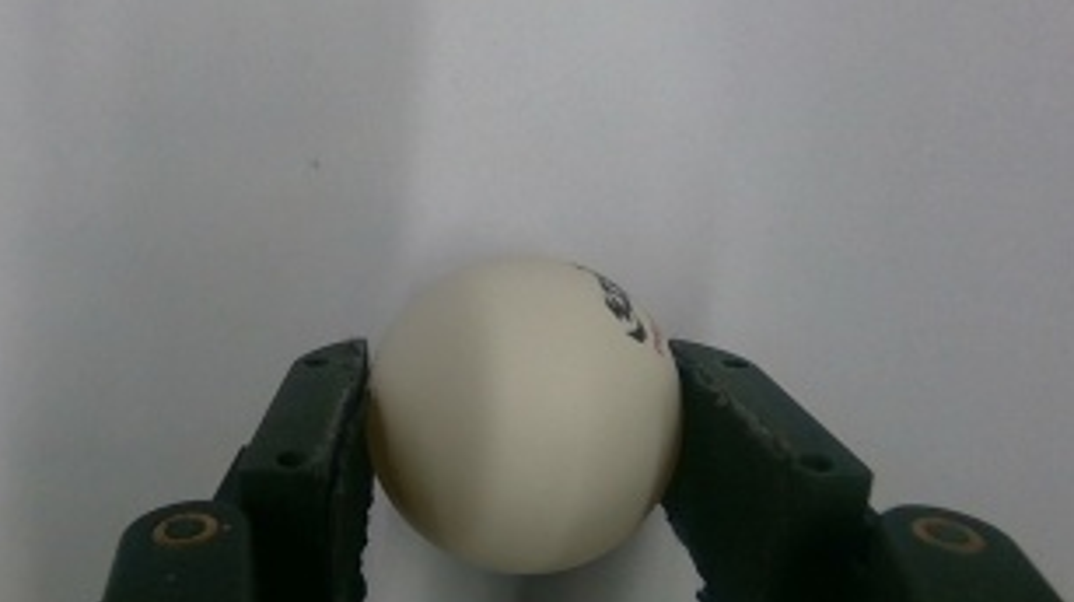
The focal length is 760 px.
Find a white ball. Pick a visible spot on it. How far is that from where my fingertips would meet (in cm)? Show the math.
Where the fingertips would meet: at (516, 404), depth: about 11.4 cm
White ball: at (526, 414), depth: about 7.5 cm
Forward = object depth - fingertip depth = 7.5 - 11.4 = -3.9 cm
Right of the fingertips: about -0.2 cm
Down from the fingertips: about -0.2 cm
Distance = sqrt(forward^2 + right^2 + down^2) = sqrt((-3.9)^2 + (-0.2)^2 + (-0.2)^2) = 3.9 cm
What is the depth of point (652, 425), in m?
0.08
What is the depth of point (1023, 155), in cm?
11.2
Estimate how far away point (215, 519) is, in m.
0.07
